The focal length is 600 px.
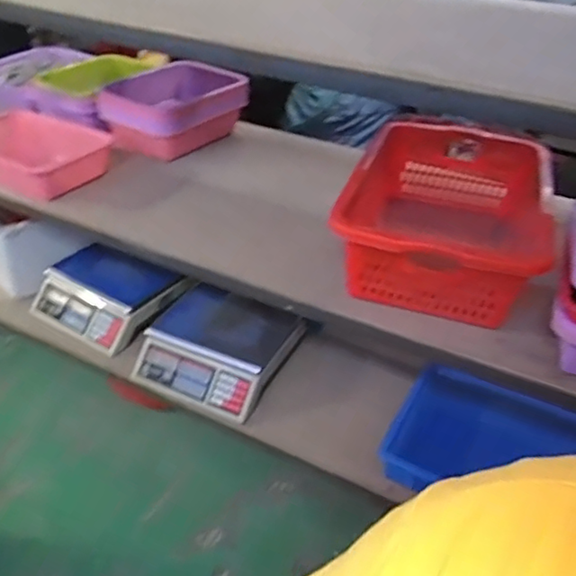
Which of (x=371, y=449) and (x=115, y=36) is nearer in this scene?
(x=115, y=36)

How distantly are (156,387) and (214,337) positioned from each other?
163 millimetres

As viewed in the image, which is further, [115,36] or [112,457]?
[112,457]

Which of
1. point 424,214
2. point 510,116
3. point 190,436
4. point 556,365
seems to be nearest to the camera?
point 510,116

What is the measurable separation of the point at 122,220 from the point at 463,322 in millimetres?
621

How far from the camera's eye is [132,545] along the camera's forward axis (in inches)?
48.16

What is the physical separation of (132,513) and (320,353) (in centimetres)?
52.9

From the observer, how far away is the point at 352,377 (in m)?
1.194

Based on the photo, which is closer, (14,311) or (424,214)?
(424,214)

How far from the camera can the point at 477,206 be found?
108.9 centimetres

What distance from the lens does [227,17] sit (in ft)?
3.235

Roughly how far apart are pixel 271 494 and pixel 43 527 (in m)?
0.471

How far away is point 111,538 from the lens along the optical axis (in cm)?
122.8

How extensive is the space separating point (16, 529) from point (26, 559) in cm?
7.4

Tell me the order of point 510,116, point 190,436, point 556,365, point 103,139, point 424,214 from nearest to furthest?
point 510,116
point 556,365
point 424,214
point 103,139
point 190,436

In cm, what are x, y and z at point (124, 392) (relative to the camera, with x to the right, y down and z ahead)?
(-38.2, 24.5, 140.4)

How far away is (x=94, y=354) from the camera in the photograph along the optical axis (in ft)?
4.415

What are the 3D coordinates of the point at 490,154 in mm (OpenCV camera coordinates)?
(368, -242, 1088)

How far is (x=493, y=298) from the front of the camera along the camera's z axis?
827 millimetres

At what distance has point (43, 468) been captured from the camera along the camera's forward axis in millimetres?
1318

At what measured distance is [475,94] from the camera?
0.634 metres

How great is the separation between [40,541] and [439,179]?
106.4 centimetres

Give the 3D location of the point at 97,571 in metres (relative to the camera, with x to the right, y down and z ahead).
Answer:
(-0.373, 0.554, 1.174)
